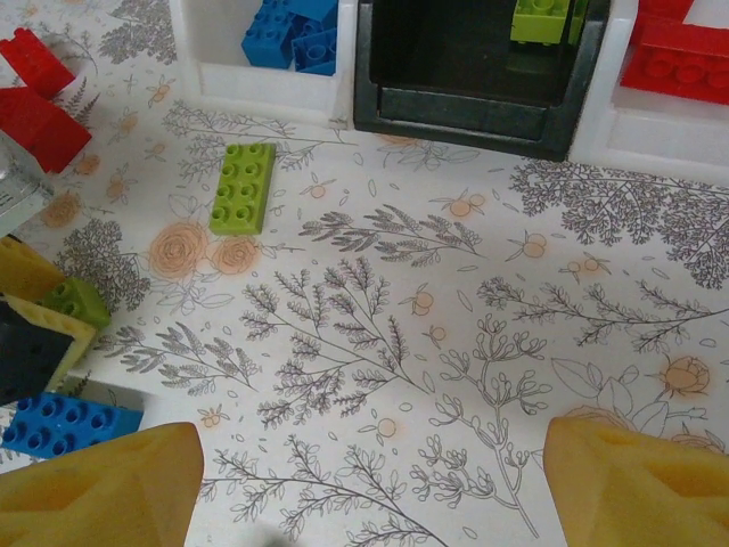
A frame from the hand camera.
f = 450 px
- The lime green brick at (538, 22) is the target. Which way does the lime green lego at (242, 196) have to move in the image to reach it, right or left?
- Right.
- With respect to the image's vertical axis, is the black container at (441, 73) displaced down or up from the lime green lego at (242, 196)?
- Up.
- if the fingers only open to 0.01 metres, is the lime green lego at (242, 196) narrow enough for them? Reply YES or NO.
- NO.
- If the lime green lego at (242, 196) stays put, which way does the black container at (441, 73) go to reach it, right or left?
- Left.
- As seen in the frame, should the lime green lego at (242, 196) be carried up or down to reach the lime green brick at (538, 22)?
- Up.
